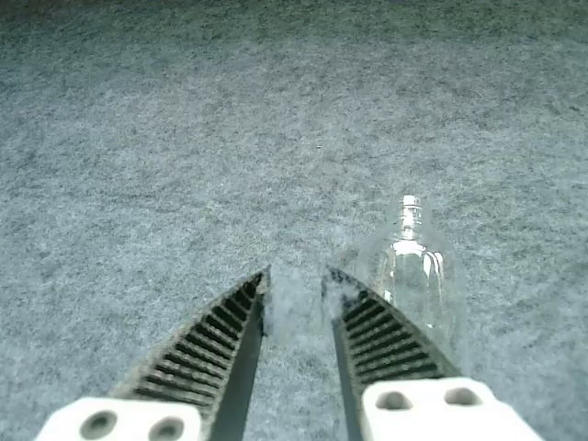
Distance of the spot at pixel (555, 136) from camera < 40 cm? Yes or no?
Yes.
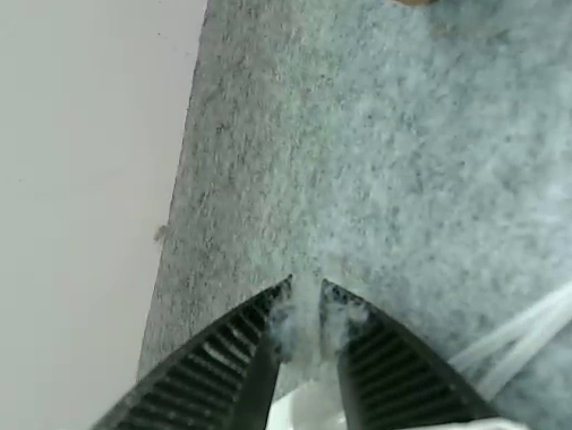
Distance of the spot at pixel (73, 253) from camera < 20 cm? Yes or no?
No.
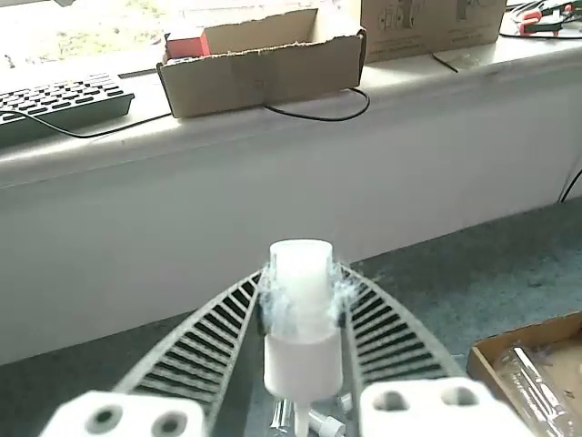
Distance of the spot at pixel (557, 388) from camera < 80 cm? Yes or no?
Yes.
